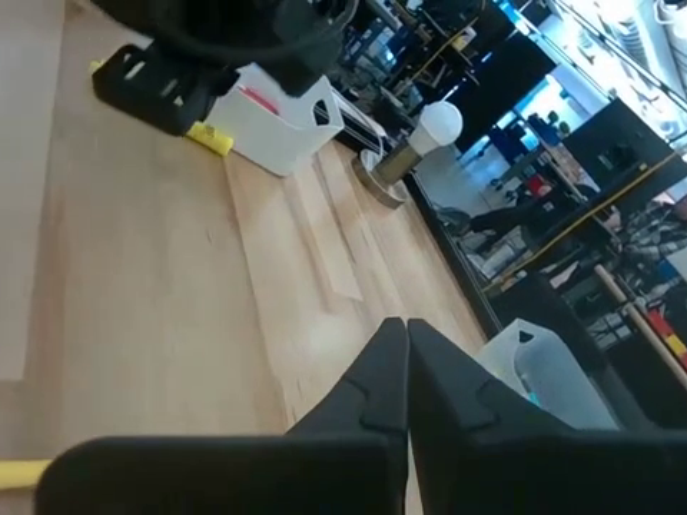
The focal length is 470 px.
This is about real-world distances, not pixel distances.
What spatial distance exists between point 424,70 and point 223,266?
4774 mm

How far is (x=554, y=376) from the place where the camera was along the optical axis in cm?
54.9

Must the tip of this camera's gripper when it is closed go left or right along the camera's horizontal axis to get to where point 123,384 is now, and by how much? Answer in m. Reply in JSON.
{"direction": "left", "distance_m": 0.122}

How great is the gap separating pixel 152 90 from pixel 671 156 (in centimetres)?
331.5

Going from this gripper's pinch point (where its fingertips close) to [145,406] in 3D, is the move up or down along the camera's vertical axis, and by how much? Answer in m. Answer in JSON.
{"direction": "down", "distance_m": 0.054}

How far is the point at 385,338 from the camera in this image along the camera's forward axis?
93 millimetres

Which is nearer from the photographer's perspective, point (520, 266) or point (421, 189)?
point (421, 189)

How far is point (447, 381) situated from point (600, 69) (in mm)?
4646

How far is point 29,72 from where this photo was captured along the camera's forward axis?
1.057ft

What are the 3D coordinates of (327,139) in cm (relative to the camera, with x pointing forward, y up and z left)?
(46.2, 11.7, 1.6)

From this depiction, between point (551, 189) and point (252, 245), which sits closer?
point (252, 245)

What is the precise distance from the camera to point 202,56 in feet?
0.900

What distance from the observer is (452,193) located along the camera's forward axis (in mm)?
4410

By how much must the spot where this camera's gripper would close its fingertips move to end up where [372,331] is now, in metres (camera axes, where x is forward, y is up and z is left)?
(0.316, -0.048, -0.013)

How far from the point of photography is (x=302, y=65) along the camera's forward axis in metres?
0.302

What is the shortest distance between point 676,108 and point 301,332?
4.202m

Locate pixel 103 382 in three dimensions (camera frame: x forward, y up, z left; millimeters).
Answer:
(224, -60, 114)

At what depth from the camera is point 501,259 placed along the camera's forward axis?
10.965 feet

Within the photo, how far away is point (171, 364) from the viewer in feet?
0.841

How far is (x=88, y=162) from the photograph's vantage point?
30.8 cm

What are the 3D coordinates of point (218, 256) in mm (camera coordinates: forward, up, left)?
(340, 0, 90)

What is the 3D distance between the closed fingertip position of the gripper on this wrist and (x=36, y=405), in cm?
17.4

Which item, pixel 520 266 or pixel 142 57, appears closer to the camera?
pixel 142 57

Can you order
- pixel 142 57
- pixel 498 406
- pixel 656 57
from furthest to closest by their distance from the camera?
1. pixel 656 57
2. pixel 142 57
3. pixel 498 406

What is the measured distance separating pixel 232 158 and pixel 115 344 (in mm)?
242

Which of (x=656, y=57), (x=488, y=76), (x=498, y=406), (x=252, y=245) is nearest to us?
(x=498, y=406)

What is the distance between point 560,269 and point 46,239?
121.12 inches
